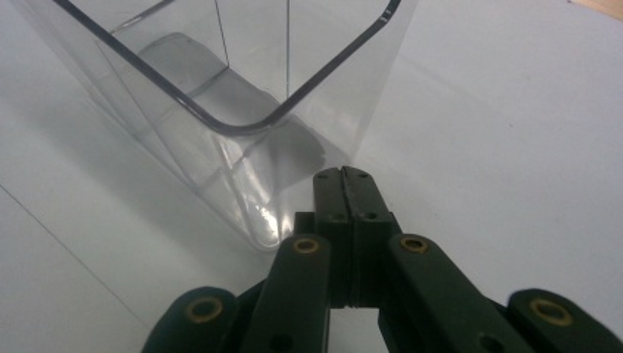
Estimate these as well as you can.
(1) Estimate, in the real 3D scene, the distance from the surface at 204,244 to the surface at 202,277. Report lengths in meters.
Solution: around 0.013 meters
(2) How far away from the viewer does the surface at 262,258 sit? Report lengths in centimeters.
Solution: around 12.1 centimeters
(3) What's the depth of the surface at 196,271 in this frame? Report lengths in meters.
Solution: around 0.124 meters
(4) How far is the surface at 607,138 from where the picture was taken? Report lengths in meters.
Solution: around 0.168 meters
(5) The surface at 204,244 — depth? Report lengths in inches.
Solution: around 5.1 inches
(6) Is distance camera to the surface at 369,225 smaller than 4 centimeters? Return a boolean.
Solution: false
